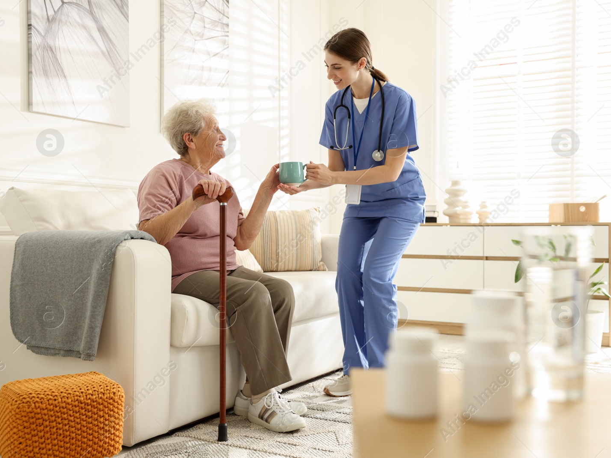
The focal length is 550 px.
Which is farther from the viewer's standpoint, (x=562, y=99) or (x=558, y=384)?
(x=562, y=99)

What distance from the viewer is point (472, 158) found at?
165 inches

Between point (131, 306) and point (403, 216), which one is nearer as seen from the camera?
point (131, 306)

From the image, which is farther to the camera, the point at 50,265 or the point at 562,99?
the point at 562,99

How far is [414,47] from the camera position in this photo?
173 inches

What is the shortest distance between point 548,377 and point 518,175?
3903mm

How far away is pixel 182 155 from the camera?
78.8 inches

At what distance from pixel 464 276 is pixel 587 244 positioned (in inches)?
134

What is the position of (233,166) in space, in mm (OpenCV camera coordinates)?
(-445, -384, 3428)

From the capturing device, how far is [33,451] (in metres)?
1.26

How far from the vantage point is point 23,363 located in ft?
5.65

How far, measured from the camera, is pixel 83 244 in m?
1.57

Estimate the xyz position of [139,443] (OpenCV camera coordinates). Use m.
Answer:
(-0.48, 0.62, 1.60)

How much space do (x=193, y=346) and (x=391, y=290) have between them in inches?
29.1

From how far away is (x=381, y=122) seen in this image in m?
2.07

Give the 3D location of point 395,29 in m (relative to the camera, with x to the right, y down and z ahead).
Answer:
(0.73, -1.61, 4.48)

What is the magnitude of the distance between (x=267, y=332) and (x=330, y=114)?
37.0 inches

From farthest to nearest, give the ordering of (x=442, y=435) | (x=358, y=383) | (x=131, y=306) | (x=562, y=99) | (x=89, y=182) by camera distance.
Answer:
1. (x=562, y=99)
2. (x=89, y=182)
3. (x=131, y=306)
4. (x=358, y=383)
5. (x=442, y=435)

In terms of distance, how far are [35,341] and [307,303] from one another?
100cm

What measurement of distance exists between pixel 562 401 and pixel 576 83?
13.1 feet

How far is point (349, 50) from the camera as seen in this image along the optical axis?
79.4 inches

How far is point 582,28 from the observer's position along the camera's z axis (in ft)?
12.6

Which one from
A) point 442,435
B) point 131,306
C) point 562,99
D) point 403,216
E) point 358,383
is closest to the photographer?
point 442,435
